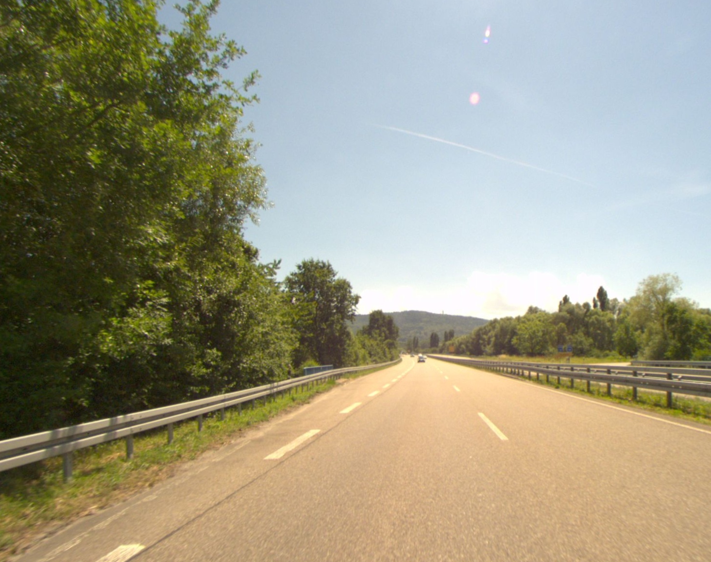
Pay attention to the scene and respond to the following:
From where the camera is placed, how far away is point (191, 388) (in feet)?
42.1

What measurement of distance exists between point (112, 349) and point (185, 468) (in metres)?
3.10

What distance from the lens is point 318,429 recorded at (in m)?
10.3

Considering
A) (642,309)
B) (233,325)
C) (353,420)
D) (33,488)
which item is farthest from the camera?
(642,309)

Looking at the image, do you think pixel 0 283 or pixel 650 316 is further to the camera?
pixel 650 316

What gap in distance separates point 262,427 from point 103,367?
3.83 meters

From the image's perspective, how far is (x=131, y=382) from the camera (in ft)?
33.5

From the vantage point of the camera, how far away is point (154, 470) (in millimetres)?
6658

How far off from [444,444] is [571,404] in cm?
691

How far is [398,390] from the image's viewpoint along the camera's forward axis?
21668 millimetres

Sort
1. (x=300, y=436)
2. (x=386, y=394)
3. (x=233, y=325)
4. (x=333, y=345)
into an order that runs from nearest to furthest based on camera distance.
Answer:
(x=300, y=436), (x=233, y=325), (x=386, y=394), (x=333, y=345)

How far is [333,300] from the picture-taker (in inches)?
1816

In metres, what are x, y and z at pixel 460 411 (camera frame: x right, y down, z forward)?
(3.12, 3.78, 12.29)

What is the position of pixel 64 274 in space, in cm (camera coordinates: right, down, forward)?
(-436, -1, 771)

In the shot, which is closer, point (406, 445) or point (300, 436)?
point (406, 445)

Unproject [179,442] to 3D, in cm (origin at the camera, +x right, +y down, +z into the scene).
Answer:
(-364, 342, 953)

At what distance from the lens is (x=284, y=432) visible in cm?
1030

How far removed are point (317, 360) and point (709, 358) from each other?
35.2 metres

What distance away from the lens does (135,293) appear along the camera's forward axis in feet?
26.2

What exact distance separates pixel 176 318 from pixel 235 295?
1943 mm

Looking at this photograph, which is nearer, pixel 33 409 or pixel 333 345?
pixel 33 409

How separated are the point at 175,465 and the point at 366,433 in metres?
3.90

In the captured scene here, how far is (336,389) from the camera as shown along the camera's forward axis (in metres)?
25.4
